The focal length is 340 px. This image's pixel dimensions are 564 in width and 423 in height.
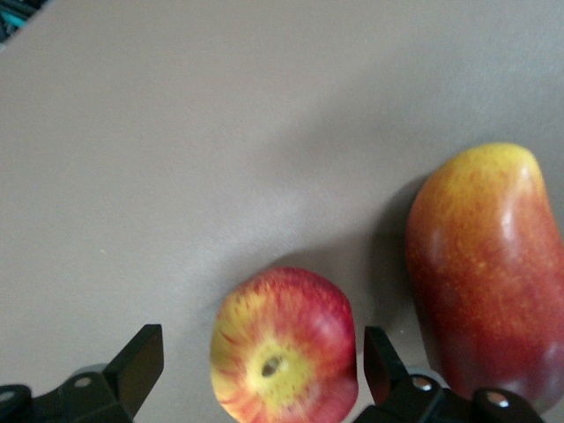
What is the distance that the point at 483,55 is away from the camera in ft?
0.584

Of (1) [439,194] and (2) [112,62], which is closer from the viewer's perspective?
(1) [439,194]

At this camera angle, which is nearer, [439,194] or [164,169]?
[439,194]

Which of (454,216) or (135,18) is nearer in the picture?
(454,216)

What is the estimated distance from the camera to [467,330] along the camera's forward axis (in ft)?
0.445

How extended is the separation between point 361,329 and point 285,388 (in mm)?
70

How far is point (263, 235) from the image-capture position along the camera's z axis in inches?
7.84

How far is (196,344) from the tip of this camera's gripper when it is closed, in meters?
0.065

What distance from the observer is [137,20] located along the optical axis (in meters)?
0.203

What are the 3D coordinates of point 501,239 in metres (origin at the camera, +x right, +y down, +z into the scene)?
(0.085, 0.009, 0.133)

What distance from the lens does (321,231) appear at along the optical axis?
194 mm

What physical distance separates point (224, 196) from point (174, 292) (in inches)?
2.64

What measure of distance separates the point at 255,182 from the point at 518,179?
0.128 metres

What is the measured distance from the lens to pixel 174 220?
20.6cm

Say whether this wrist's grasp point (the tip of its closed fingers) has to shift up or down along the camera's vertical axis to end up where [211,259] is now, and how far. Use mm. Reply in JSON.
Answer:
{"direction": "up", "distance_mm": 36}

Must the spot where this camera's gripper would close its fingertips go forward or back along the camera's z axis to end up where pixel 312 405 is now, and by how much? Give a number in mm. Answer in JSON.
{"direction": "back", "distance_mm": 26}

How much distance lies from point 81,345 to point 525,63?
0.307 m

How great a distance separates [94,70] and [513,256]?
24.3 cm

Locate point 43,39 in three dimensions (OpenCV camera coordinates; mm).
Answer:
(-151, -110, 212)

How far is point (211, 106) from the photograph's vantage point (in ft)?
0.656

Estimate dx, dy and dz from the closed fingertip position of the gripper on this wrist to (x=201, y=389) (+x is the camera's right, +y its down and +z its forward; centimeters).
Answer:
(-4.1, 4.6, 4.5)

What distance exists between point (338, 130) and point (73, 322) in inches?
8.10

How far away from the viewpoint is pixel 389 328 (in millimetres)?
190

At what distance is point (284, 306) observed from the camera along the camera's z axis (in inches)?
5.53

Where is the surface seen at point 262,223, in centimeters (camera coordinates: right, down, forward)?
(-1.3, 0.5, 19.9)
